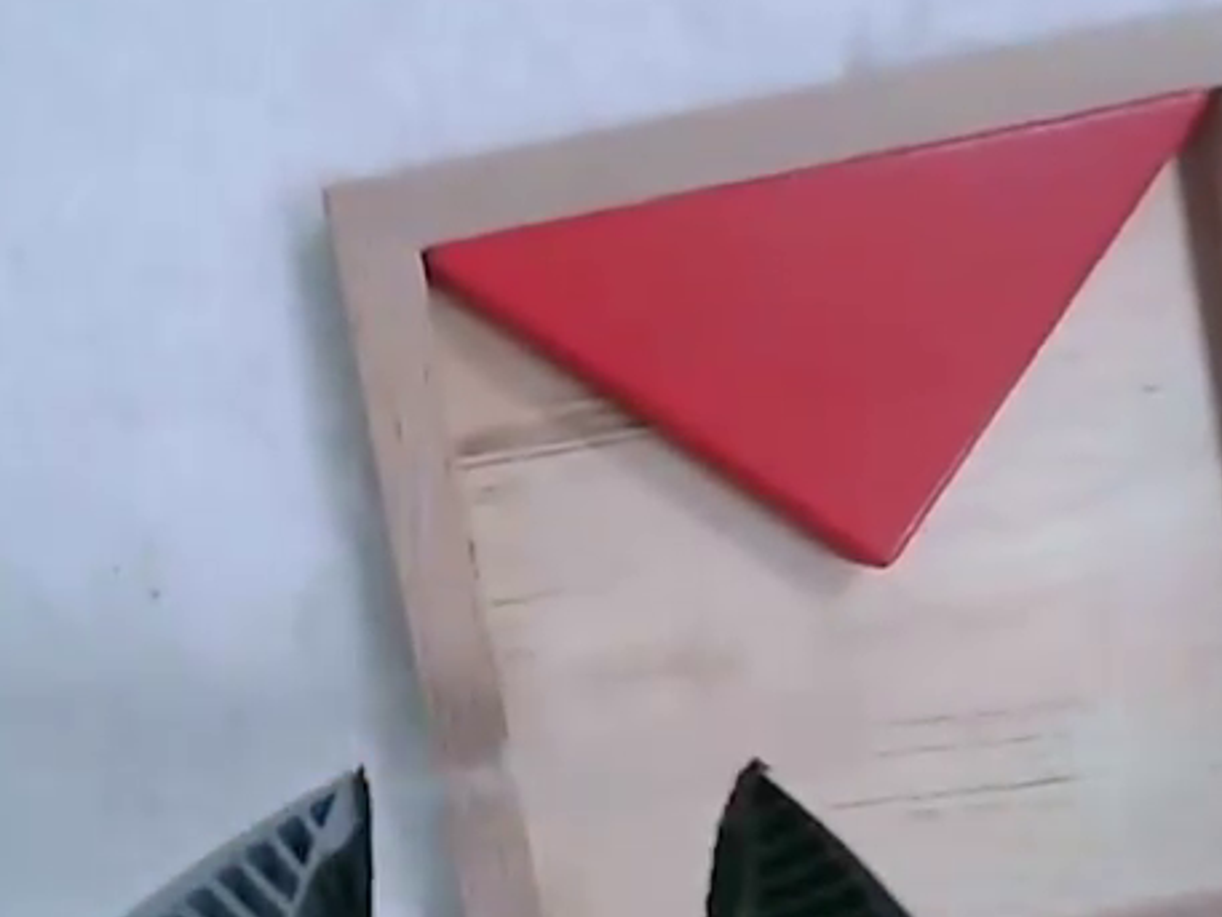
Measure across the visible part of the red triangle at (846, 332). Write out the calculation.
Real size ≈ 4.8 cm
Opposite edges: (813, 169), (894, 559)
Apparent size = √((894 - 813)² + (559 - 169)²) = 398 px
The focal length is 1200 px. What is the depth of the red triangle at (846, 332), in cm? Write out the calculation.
Depth = focal length × real size / apparent size = 1200 × 4.8 / 398 = 14.5 cm
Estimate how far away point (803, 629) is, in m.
0.153
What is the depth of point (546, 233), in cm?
14.3
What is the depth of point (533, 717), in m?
0.155
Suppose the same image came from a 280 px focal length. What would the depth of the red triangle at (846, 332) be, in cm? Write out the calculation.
Depth = focal length × real size / apparent size = 280 × 4.8 / 398 = 3.4 cm
